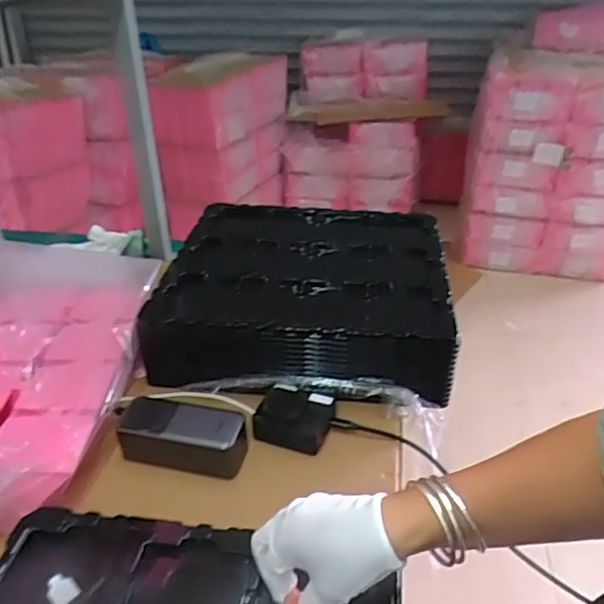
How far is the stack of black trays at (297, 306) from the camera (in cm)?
78.0
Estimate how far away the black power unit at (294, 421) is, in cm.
61.9
